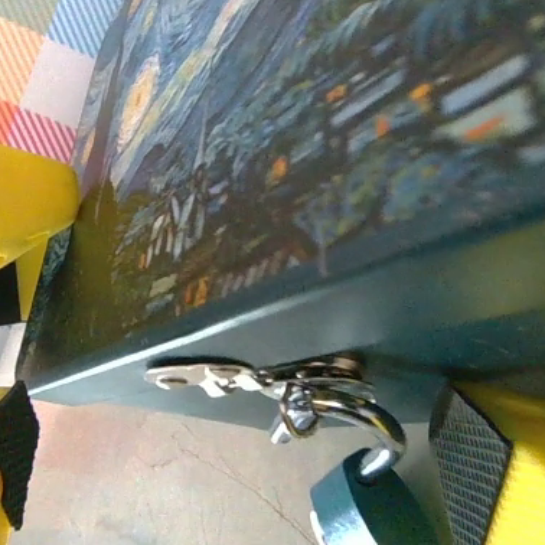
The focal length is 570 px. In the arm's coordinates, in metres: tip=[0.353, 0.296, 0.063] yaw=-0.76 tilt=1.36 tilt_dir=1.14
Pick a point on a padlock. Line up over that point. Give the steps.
Padlock: pixel (358, 509)
Where the gripper would land: (280, 426)
Offset right in the picture ~ -0.009 m (measured parallel to the ground, though from here the point appears right of the landing spot)
Offset up in the picture ~ -0.008 m
Picture right, in the arm's axes = (cos(yaw), sin(yaw)) = (cos(-0.76), sin(-0.76)) = (0.725, -0.689)
Picture up, in the arm's axes = (-sin(yaw), cos(yaw)) = (0.689, 0.725)
Move = offset right * picture right + offset up * picture up = -0.009 * (0.725, -0.689) + (-0.008) * (0.689, 0.725) = (-0.012, 0.000) m
Target = tip + move = (0.353, 0.296) + (-0.012, 0.000) = (0.341, 0.296) m
Distance to move = sqrt((-0.012)**2 + 0.000**2) = 0.012 m
Already lined up (within 0.02 m)? 0.012 < 0.02, so yes
